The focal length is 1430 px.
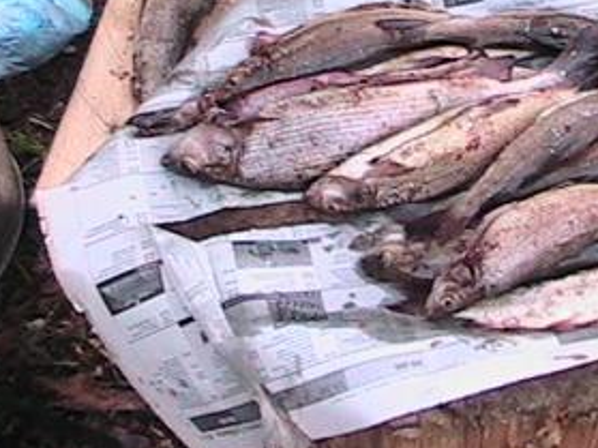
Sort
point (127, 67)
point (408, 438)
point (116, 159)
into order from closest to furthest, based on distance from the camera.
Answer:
1. point (408, 438)
2. point (116, 159)
3. point (127, 67)

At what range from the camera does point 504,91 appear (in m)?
2.26

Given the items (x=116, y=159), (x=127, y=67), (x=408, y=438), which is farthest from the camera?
(x=127, y=67)

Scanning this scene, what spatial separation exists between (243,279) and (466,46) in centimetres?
61

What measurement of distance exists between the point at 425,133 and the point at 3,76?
117 centimetres

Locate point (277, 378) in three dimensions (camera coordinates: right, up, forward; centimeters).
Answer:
(-3, -20, 191)

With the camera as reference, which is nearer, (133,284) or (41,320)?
(133,284)

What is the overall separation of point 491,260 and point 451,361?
0.57ft

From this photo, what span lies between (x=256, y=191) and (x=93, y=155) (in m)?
0.28

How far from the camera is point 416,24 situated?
7.74 feet

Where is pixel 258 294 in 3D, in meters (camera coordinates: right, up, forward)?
(-0.06, -0.10, 2.01)

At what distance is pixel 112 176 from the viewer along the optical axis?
217 cm

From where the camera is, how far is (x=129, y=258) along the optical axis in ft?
6.81

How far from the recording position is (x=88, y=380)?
8.58 ft

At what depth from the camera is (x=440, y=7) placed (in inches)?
95.9

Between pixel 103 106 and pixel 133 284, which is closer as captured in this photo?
pixel 133 284

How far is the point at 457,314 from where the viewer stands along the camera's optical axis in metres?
1.95

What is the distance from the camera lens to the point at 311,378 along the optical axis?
1900mm

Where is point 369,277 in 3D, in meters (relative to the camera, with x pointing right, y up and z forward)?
(0.10, -0.08, 2.05)

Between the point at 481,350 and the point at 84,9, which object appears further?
the point at 84,9

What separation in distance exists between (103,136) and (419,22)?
1.95ft

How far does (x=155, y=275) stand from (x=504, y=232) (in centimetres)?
50

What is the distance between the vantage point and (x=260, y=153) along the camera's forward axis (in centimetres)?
217
